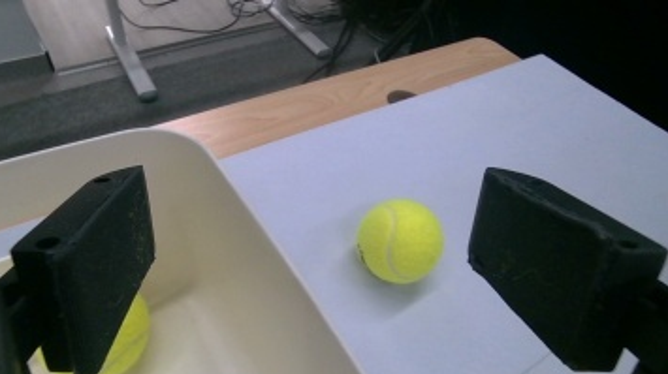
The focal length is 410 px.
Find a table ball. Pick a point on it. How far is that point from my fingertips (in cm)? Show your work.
Where the fingertips would meet: pixel (303, 207), depth: about 10.8 cm
Table ball: pixel (399, 241), depth: about 29.5 cm
Forward = object depth - fingertip depth = 29.5 - 10.8 = 18.7 cm
Right of the fingertips: about 7.8 cm
Down from the fingertips: about 1.6 cm
Straight-line distance = sqrt(forward^2 + right^2 + down^2) = sqrt(18.7^2 + 7.8^2 + 1.6^2) = 20.3 cm
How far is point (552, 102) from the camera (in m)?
0.53
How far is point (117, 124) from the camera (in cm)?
141.1
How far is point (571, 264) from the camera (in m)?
0.07
